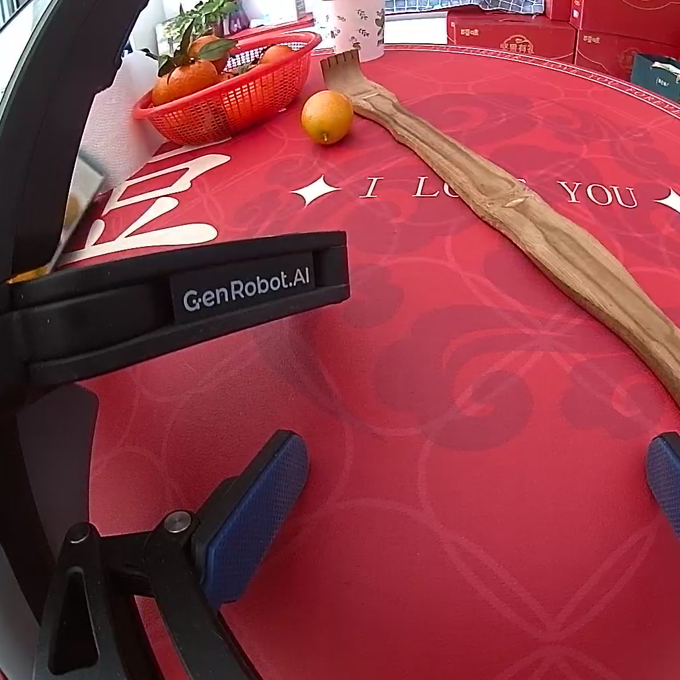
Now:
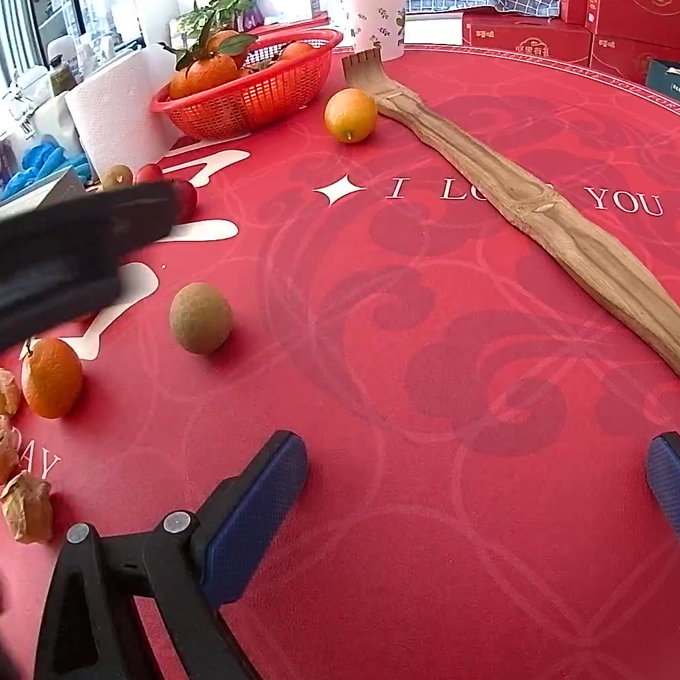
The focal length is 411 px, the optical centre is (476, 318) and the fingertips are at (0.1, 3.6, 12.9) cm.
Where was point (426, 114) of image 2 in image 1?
[401, 113]
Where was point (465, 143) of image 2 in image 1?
[438, 141]
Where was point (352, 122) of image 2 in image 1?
[327, 123]
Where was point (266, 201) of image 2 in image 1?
[244, 204]
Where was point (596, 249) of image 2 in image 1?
[566, 243]
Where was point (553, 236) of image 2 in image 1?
[523, 230]
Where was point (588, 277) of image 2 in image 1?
[557, 270]
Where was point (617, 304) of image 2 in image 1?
[585, 296]
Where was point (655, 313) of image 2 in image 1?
[625, 305]
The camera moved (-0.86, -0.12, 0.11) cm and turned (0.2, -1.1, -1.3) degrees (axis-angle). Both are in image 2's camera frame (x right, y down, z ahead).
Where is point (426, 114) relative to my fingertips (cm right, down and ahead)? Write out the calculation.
In image 1: (401, 113)
Lens distortion: too large to triangulate
Estimated depth ≈ 23.8 cm
Right of the camera ≈ -3.2 cm
Down from the camera ≈ -13.0 cm
Offset = (right, down, depth) - fingertips = (-3.2, -13.0, 23.8) - (0.1, 3.6, 12.9) = (-3.3, -16.6, 10.9) cm
Would closing now pinch that exact spot? no
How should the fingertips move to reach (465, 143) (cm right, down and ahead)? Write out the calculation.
In image 1: (438, 141)
Lens distortion: too large to triangulate
Estimated depth ≈ 21.1 cm
Right of the camera ≈ -0.6 cm
Down from the camera ≈ -9.6 cm
Offset = (right, down, depth) - fingertips = (-0.6, -9.6, 21.1) - (0.1, 3.6, 12.9) = (-0.7, -13.2, 8.2) cm
Would closing now pinch that exact spot? no
